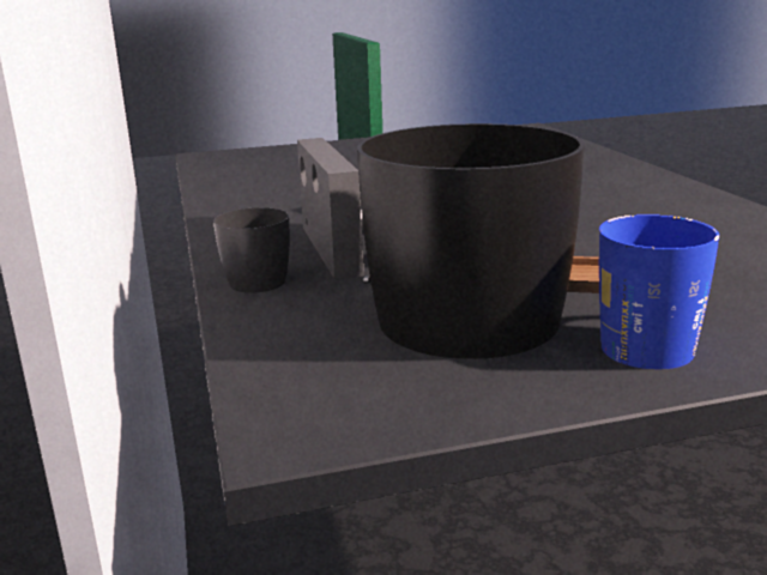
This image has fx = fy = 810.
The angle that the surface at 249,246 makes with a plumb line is 3 deg.
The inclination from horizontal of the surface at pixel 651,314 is 85 deg.
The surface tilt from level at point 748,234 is 0 deg.
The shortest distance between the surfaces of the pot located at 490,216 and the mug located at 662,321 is 22 millimetres.
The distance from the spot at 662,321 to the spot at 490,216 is 156 millimetres.
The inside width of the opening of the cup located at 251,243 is 75 millimetres.
